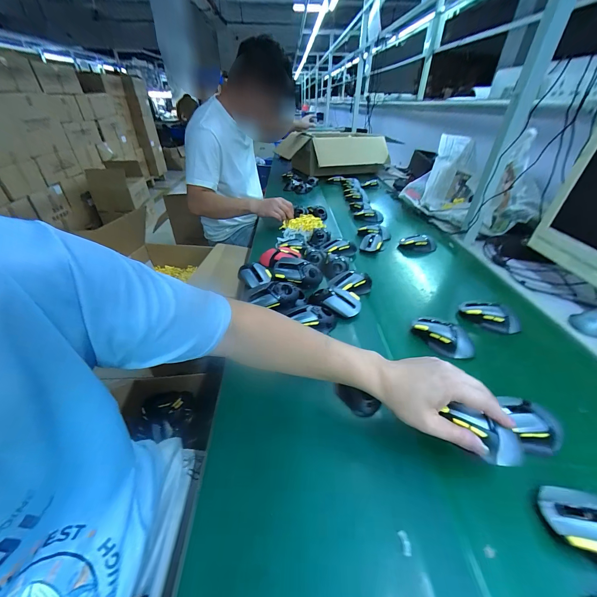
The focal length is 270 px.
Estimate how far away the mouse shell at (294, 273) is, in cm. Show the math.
Endpoints: (274, 264), (322, 281)
Physical size ≈ 12.7 cm
Size in the image = √((322 − 274)² + (281 − 264)²) = 51 px
Depth = focal length × physical size ÷ size in the image = 270 × 12.7 ÷ 51 = 67.2 cm
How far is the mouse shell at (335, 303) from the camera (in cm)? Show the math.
Endpoints: (315, 291), (359, 313)
Physical size ≈ 10.9 cm
Size in the image = √((359 − 315)² + (313 − 291)²) = 49 px
Depth = focal length × physical size ÷ size in the image = 270 × 10.9 ÷ 49 = 60.1 cm
